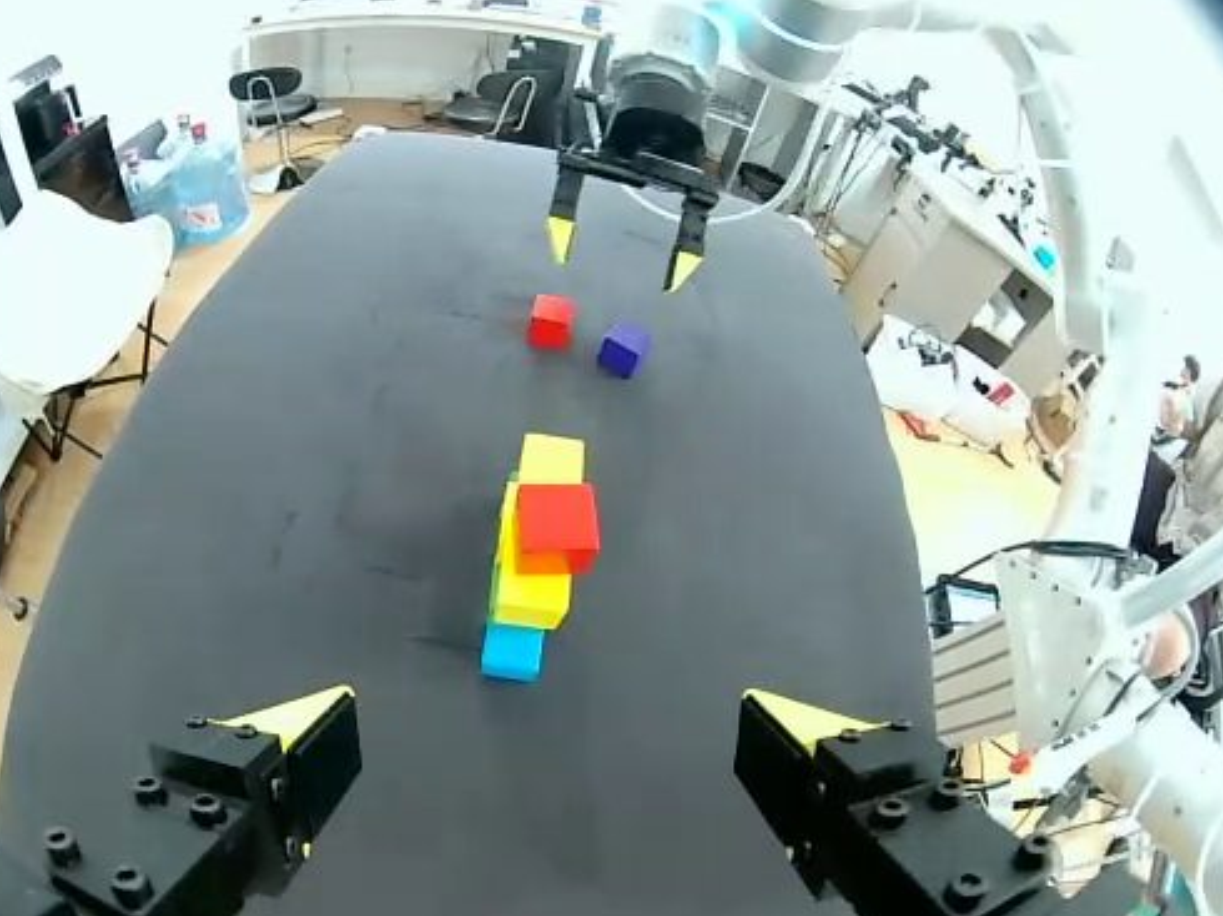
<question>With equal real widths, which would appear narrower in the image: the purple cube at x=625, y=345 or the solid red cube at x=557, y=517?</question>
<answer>the purple cube</answer>
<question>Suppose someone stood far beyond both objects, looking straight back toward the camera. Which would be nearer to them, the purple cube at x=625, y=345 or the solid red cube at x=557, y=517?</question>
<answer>the purple cube</answer>
